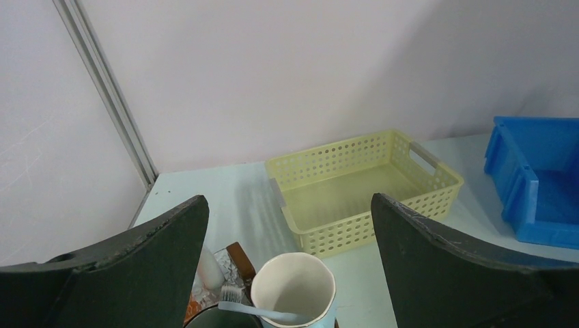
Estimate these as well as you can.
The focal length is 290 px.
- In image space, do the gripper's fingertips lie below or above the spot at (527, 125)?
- Below.
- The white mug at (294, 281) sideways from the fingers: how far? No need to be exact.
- 5 mm to the right.
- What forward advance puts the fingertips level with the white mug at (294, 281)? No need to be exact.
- 29 mm.
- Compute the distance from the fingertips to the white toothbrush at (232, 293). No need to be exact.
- 125 mm.
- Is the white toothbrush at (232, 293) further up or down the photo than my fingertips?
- Down.
